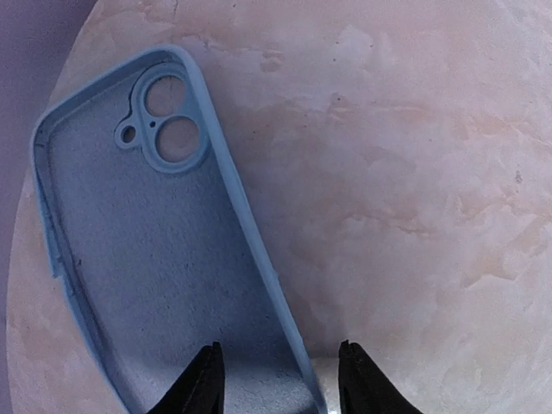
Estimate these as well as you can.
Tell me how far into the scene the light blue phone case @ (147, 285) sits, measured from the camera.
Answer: 9.7 centimetres.
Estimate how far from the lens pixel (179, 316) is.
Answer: 9.7 centimetres.
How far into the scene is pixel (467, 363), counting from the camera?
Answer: 9.7 centimetres.
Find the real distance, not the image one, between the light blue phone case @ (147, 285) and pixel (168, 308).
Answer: 1.1 centimetres.
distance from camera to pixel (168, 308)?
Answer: 9.7 centimetres.
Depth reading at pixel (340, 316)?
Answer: 9.8 centimetres.
